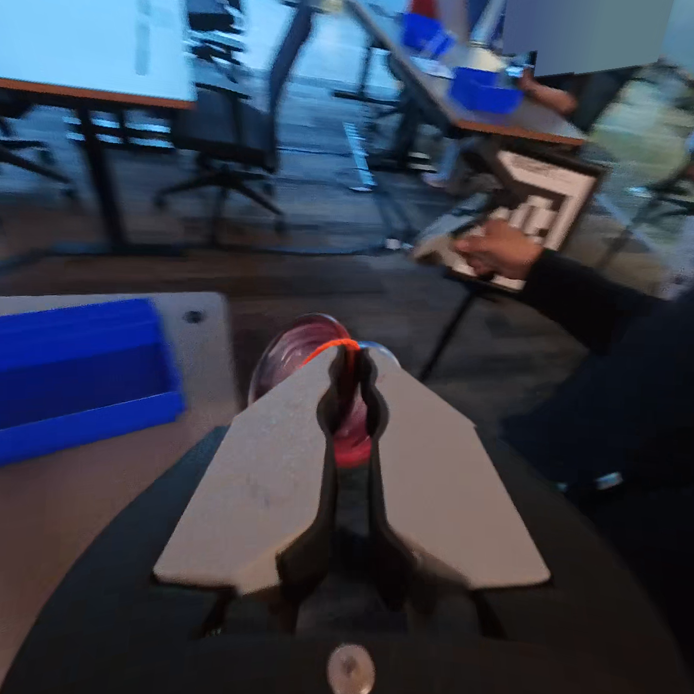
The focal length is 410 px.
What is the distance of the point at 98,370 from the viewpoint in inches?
28.84

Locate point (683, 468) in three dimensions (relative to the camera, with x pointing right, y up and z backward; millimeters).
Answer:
(232, -84, -265)

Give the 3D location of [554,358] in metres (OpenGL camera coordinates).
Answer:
(1.134, -0.079, -2.183)

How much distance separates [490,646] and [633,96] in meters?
6.92

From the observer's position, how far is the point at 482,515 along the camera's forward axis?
7.1cm

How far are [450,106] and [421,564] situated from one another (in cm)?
227.1

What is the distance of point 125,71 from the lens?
5.287ft

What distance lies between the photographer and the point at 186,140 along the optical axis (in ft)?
6.33

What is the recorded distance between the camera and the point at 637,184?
4.12 metres

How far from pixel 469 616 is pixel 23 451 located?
2.385 ft

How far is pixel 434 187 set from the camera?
3166mm

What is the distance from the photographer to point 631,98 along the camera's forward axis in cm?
522.7

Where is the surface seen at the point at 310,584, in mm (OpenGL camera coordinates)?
(-7, -45, -72)

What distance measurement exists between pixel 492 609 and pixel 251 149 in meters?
2.20

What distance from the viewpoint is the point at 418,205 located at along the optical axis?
2941 millimetres

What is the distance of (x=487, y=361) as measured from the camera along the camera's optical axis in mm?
2060
